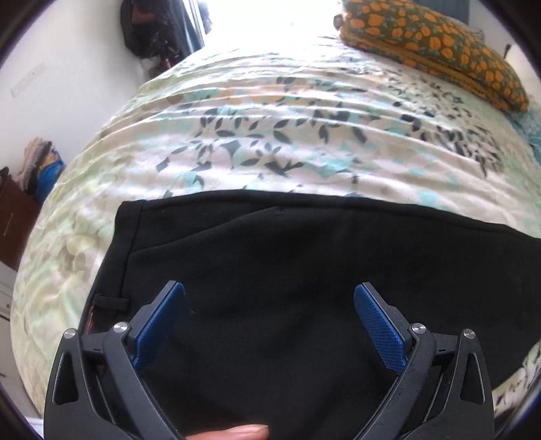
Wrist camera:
Q1. For this image, determine the depth of point [336, 202].
A1. 17.0 centimetres.

Q2. the camera and point [367, 88] less than 21 centimetres apart? True or false?
A2. False.

Q3. distance from camera to the bedspread @ [287, 135]?
A3. 23.2 centimetres.

Q4. How far away from the viewer does point [276, 116] sit?
A4. 25.4 centimetres.

Q5. Give the 3D distance separating the bedspread @ [287, 135] and point [367, 88].
A5. 24.3 centimetres.

Q6. For the log: distance between point [336, 202] and point [165, 168]?
A6. 20.3 centimetres.

